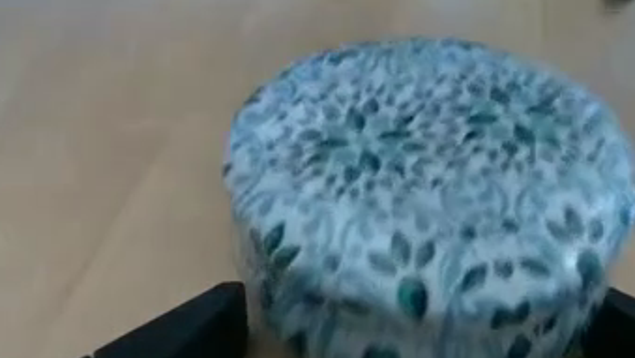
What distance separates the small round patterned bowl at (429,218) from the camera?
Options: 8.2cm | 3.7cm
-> 8.2cm
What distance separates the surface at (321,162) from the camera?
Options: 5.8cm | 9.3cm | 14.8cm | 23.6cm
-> 9.3cm
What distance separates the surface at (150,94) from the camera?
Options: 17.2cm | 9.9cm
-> 17.2cm
